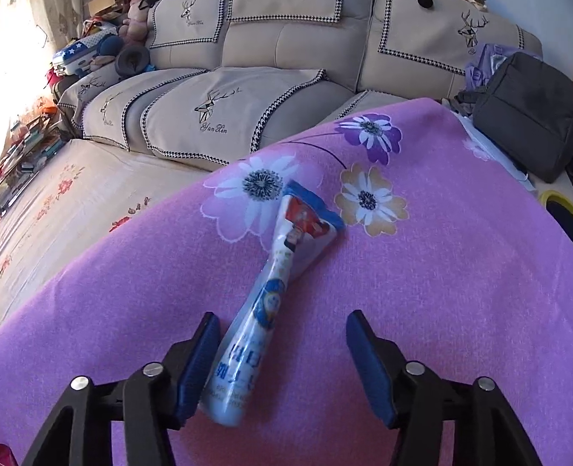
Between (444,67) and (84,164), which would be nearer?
(444,67)

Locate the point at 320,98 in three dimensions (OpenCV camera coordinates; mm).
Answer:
(115, -449, 789)

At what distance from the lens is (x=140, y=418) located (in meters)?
0.048

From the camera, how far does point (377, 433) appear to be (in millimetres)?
89

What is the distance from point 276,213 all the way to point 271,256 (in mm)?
27

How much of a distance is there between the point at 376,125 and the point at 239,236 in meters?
0.142

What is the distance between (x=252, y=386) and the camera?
0.302ft

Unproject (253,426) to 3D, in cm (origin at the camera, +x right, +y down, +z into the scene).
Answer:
(-1.4, 8.5, 9.3)

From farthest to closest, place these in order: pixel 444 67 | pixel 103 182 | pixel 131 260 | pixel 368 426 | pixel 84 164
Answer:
pixel 84 164, pixel 103 182, pixel 444 67, pixel 131 260, pixel 368 426

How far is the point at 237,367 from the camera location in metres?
0.092

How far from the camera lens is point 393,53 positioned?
31.68 inches

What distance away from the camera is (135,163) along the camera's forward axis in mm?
1101

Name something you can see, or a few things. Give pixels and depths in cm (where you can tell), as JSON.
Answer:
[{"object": "blue-and-white tube-shaped wrapper", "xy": [268, 309], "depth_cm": 10.7}, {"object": "beige sofa", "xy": [282, 58], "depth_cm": 101.2}, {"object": "worktop", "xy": [452, 314], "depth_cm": 12.2}, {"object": "dark grey bag", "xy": [532, 114]}]

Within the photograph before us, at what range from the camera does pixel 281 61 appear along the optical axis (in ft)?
3.353

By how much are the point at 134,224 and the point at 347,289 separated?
0.125m

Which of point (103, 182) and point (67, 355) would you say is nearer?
point (67, 355)

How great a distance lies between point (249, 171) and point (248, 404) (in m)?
0.126

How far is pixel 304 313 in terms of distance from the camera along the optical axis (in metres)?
0.124
